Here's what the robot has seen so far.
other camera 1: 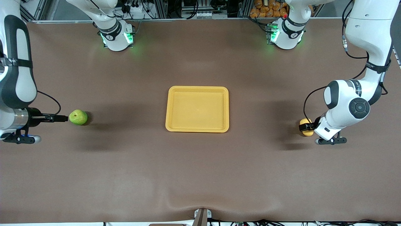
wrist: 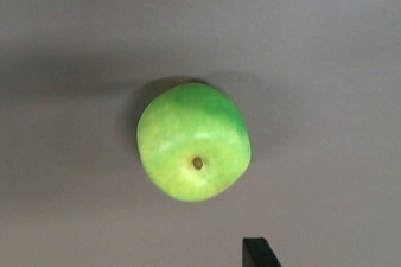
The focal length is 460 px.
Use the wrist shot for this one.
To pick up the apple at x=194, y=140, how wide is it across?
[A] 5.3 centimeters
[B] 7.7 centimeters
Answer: [B] 7.7 centimeters
